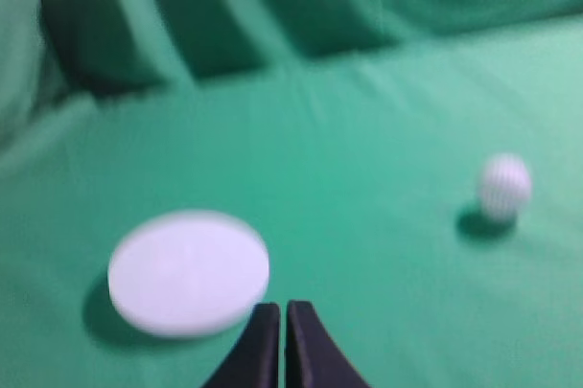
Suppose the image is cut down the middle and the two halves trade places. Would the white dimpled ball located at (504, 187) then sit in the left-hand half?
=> yes
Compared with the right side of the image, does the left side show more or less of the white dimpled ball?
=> less
